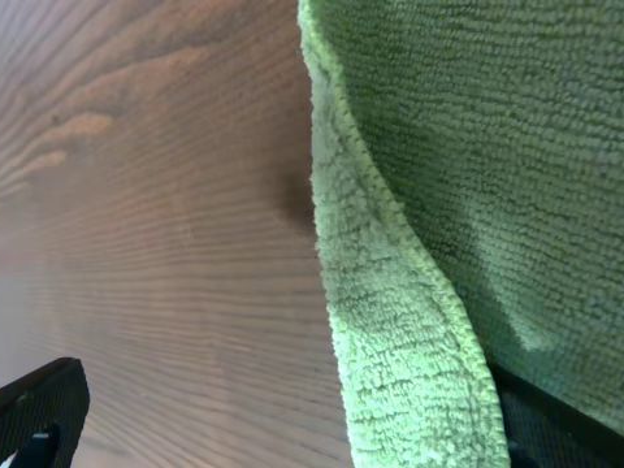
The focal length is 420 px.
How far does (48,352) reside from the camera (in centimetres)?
31.9

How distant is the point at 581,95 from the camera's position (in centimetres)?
7.5

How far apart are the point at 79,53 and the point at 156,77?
0.067 m

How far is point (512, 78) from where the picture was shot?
0.080m

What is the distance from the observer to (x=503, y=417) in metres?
0.085

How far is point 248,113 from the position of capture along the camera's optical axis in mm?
130

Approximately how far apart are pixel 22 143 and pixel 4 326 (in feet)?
0.791

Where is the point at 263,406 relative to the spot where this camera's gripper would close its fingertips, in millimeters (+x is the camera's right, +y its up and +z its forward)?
(-9, -30, 61)

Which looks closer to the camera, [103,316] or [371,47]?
[371,47]

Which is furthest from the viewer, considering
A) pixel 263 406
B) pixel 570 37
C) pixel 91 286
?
pixel 91 286

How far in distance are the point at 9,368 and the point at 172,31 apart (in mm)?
445

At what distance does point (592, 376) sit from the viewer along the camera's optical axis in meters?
0.084

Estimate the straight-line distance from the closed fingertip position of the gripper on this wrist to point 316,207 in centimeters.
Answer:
4.3

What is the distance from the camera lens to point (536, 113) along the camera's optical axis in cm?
7.9

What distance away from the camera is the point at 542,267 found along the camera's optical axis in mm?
85

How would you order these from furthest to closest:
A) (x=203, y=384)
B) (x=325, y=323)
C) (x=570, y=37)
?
(x=203, y=384) > (x=325, y=323) > (x=570, y=37)

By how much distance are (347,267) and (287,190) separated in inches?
1.47

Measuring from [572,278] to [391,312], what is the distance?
0.114ft

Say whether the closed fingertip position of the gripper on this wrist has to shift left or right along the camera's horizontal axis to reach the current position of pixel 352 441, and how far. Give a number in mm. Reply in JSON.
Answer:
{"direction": "right", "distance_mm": 19}

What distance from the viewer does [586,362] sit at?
3.31 inches

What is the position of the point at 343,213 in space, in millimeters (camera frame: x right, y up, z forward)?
(7, 5, 97)

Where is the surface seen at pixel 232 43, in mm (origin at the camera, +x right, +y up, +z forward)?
(-25, 59, 129)

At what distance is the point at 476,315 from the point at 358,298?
2.5cm

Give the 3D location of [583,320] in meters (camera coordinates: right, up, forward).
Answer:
(0.050, -0.016, 0.083)

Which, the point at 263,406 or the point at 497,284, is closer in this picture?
the point at 497,284

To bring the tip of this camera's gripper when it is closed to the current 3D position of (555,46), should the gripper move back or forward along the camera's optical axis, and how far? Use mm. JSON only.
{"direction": "back", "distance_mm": 20}

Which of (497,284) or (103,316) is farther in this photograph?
(103,316)
